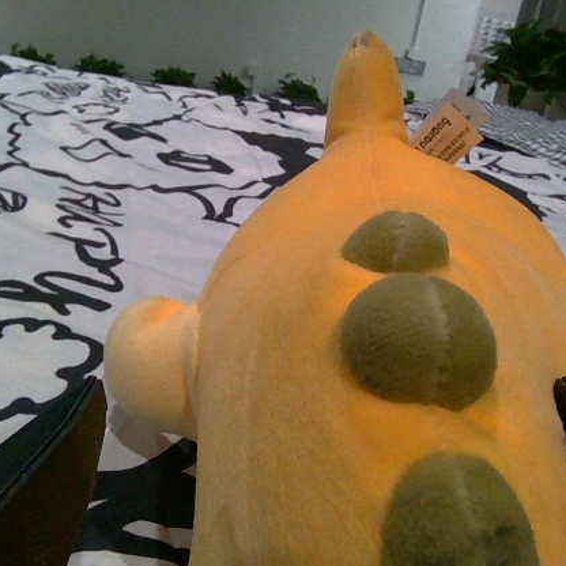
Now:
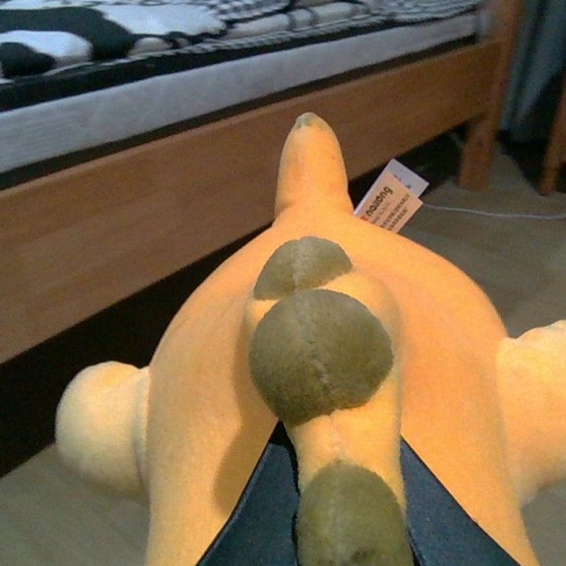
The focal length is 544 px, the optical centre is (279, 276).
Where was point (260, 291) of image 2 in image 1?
moved
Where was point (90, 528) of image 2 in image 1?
out of view
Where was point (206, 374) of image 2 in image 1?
moved
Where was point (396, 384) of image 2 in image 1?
moved
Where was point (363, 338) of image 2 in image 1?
moved
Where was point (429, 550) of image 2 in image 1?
on the gripper
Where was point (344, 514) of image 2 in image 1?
on the gripper
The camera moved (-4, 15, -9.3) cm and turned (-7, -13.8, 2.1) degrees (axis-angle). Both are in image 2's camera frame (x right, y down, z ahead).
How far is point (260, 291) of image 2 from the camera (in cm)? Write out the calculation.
Match in image 1: it moved, so can't triangulate
Depth ≈ 8.1 cm
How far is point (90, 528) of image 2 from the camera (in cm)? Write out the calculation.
Match in image 1: out of view, so can't triangulate
Depth ≈ 71.1 cm
